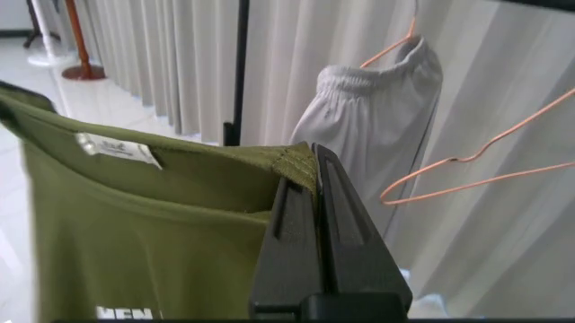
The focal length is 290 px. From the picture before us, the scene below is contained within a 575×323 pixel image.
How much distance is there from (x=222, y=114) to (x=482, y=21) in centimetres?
128.6

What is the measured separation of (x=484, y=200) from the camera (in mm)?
940

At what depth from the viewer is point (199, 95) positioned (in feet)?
5.798

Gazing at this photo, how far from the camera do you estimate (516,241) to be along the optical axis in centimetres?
91.0

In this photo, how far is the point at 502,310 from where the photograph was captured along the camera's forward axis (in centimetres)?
103.7

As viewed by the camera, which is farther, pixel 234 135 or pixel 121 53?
pixel 121 53

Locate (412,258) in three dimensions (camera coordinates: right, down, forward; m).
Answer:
(0.535, 0.424, 1.219)

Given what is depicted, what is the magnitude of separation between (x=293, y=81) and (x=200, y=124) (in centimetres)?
82.5

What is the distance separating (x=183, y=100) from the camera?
1.860 metres

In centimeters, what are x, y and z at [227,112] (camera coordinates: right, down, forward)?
(-33.1, -26.3, 164.7)

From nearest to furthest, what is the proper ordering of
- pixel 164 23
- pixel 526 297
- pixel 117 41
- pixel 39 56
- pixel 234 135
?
pixel 234 135 < pixel 526 297 < pixel 164 23 < pixel 117 41 < pixel 39 56

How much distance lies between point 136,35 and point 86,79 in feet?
2.956

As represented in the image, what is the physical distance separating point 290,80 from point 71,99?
1.869 metres

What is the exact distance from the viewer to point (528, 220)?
87.7 centimetres

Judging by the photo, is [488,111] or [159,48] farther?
[159,48]

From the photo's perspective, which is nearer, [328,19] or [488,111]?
[488,111]

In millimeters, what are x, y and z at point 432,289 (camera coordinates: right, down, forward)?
(588, 526, 1153)

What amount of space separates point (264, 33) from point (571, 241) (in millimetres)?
1325

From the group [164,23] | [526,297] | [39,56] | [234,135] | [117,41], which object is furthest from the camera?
[39,56]

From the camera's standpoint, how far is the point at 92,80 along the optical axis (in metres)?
2.508

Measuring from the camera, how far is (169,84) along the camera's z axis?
6.347 feet

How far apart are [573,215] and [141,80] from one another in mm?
2417

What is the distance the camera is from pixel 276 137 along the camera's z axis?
1499mm
